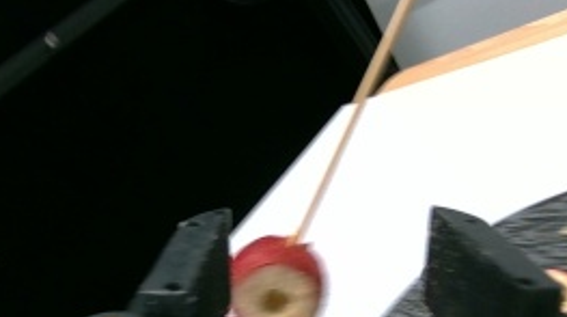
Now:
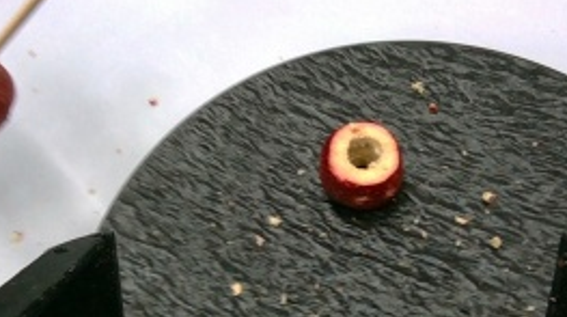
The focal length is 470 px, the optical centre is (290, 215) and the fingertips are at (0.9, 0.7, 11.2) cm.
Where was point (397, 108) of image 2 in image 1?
[559, 256]
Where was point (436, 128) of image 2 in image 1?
out of view
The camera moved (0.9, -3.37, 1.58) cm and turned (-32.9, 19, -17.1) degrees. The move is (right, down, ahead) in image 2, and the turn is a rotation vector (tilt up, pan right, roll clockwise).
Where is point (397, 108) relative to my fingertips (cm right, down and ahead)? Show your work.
Same point in image 1: (559, 256)
Lens distortion: small
Corrected for the turn = (559, 256) rotated by (32.9, -19, 17.1) degrees = (408, 37)
Parallax in y = 37 - 108 = -71 px
Pixels from centre = 37 - 215 = -178 px
Depth = (focal length × move down - pixels from centre × move ahead) / parallax = (470 × (-3.37) - (-178) × 1.58) / (-71) = (-1583.9 - (-281.24)) / (-71) = -1302.66 / (-71) = 18.3 cm
Right of the camera = (x - centre x) × depth / focal length = (397 - 290) × 18.3 / 470 = 4.2 cm
Down from the camera = (y - centre y) × depth / focal length = (108 - 215) × 18.3 / 470 = -4.2 cm
Offset = (right, down, depth) - fingertips = (4.2, -4.2, 18.3) - (0.9, 0.7, 11.2) = (3.3, -4.9, 7.1) cm
Between the fingers? no
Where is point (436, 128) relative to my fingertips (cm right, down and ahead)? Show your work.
Same point in image 1: out of view, so can't triangulate
Depth ≈ 17.8 cm
Right of the camera = (x - centre x) × depth / focal length = (436 - 290) × 17.8 / 470 = 5.5 cm
Down from the camera = (y - centre y) × depth / focal length = (128 - 215) × 17.8 / 470 = -3.3 cm
Offset = (right, down, depth) - fingertips = (5.5, -3.3, 17.8) - (0.9, 0.7, 11.2) = (4.6, -4.0, 6.6) cm
Between the fingers? no
